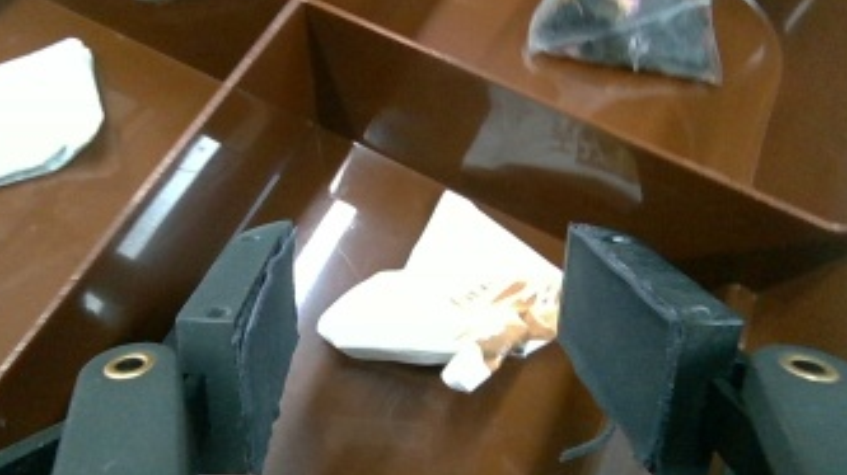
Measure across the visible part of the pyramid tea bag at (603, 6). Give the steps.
Actual span ≈ 4.9 cm
Edges: (537, 6), (710, 6)
Span in pixels = 710 − 537 = 173 px
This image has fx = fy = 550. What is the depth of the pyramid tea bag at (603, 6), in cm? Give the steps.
Distance from the camera = focal length × actual span / span in pixels = 550 × 4.9 / 173 = 15.6 cm
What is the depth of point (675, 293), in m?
0.073
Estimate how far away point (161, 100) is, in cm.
16.7
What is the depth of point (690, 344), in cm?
6.7
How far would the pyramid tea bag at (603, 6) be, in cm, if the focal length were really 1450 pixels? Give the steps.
Distance from the camera = focal length × actual span / span in pixels = 1450 × 4.9 / 173 = 41.1 cm
